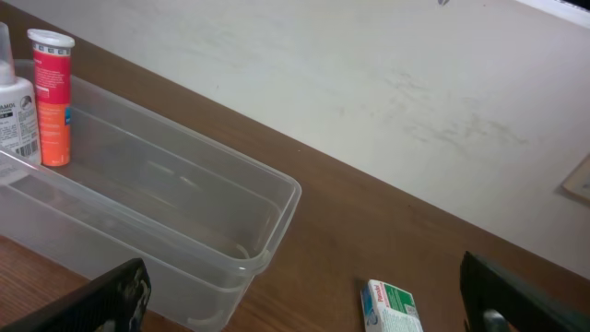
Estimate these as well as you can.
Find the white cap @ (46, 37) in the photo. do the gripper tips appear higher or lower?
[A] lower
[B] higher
[A] lower
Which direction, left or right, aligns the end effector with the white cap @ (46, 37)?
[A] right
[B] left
[B] left
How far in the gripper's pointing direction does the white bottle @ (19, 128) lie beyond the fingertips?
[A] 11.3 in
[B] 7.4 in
[B] 7.4 in
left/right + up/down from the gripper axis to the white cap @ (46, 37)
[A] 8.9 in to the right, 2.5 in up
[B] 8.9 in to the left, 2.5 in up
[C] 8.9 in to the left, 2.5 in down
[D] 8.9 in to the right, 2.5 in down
[B] 8.9 in to the left, 2.5 in up
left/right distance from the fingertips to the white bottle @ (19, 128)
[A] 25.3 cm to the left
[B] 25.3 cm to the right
[A] 25.3 cm to the left
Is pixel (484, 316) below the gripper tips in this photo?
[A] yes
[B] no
[A] yes
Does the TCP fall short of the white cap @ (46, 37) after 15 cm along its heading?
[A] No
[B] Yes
[B] Yes
